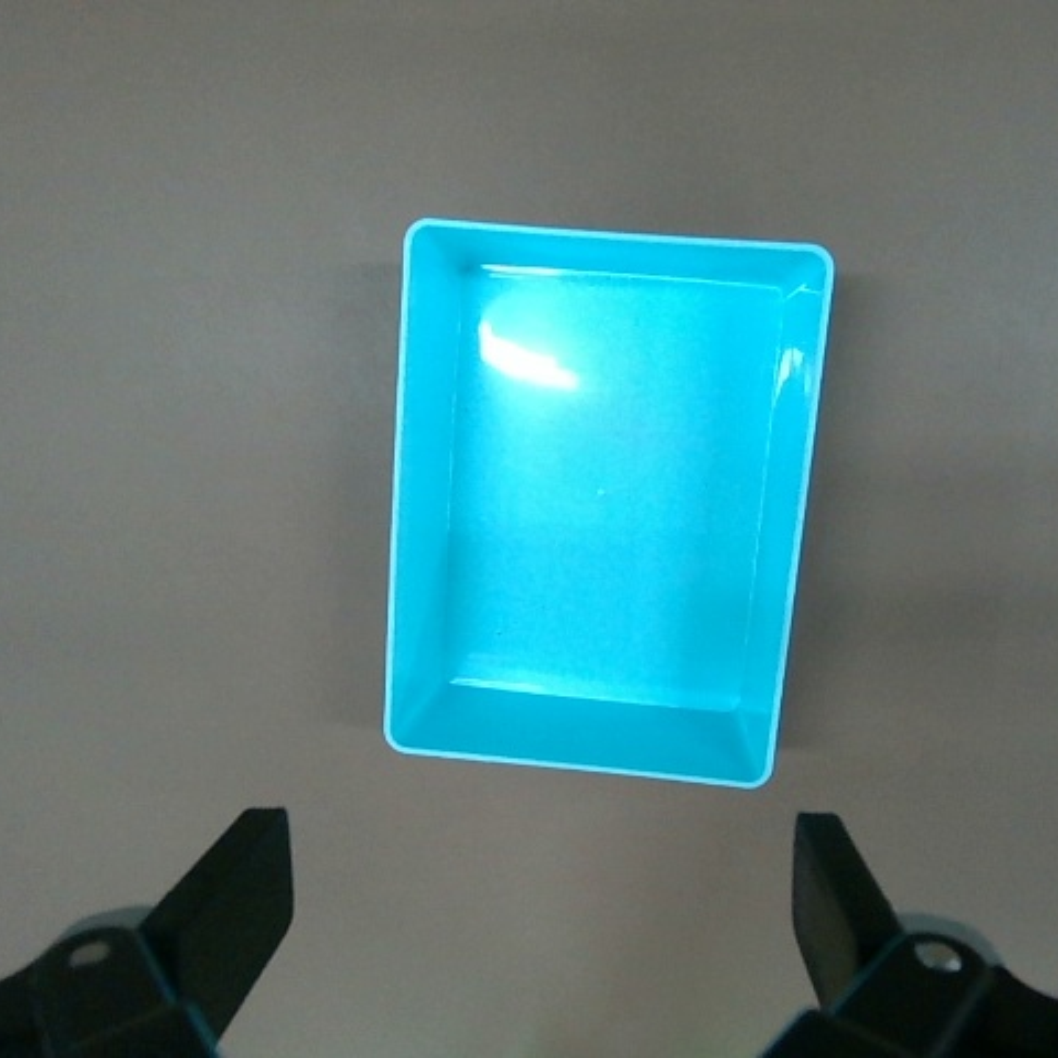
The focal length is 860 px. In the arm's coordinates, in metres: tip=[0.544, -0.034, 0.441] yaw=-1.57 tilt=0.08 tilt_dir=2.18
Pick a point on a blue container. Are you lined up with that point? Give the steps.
Blue container: pixel (600, 530)
Going straight down, the gripper lands at: (620, 543)
Gap right in the image ≈ -0.014 m
Gap up in the image ≈ 0.010 m
Image right, in the arm's axes = (cos(yaw), sin(yaw)) = (cos(-1.57), sin(-1.57)) = (0.001, -1.000)
Image up, in the arm's axes = (-sin(yaw), cos(yaw)) = (1.000, 0.001)
Move = gap right · image right + gap up · image up = -0.014 · (0.001, -1.000) + 0.010 · (1.000, 0.001) = (0.010, 0.014) m
Target = tip + move = (0.544, -0.034) + (0.010, 0.014) = (0.554, -0.020) m
Length of the move = √(0.010² + 0.014²) = 0.017 m
Lined up (within 0.02 m)? 0.017 < 0.02, so yes
